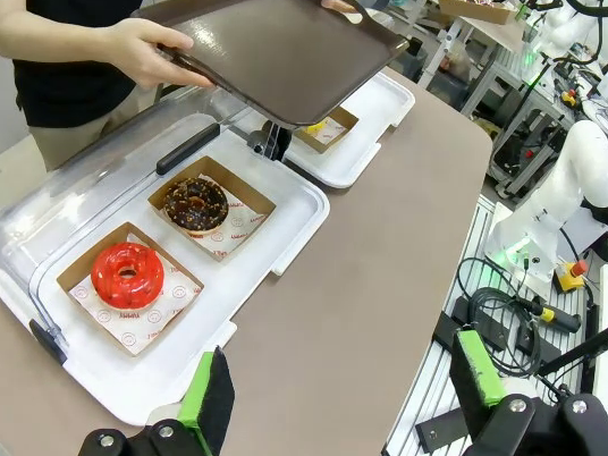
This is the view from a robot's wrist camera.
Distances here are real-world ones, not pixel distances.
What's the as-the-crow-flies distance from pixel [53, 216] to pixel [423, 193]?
66.2 cm

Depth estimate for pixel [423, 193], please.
79.4 cm

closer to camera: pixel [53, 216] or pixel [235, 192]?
pixel [53, 216]

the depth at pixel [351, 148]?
79.3 cm

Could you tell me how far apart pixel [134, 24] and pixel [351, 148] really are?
48.3 cm

